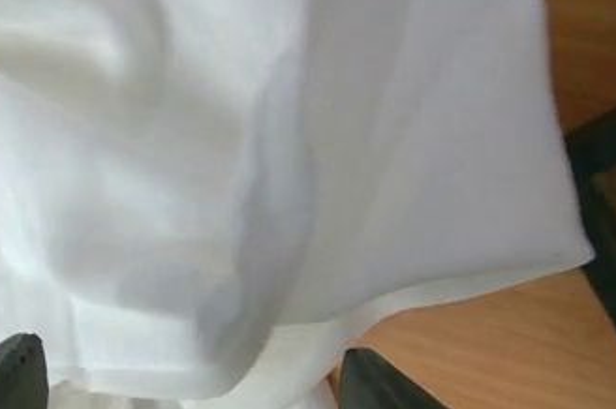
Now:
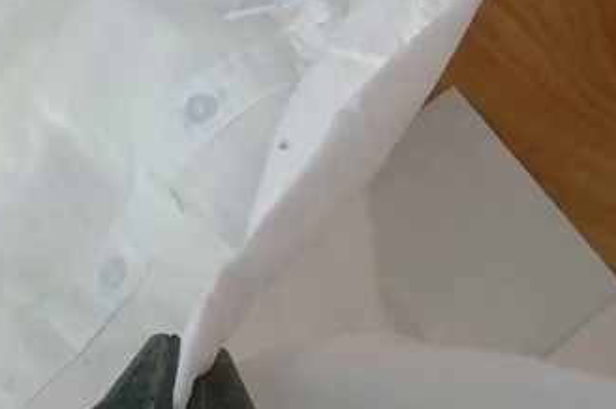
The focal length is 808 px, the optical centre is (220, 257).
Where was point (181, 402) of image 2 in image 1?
on the gripper
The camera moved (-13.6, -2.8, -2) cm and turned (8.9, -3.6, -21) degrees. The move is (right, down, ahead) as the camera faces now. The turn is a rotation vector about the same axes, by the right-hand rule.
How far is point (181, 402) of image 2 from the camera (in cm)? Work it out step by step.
In image 1: it moves with the camera, so can't triangulate
Depth by eye ≈ 11.3 cm
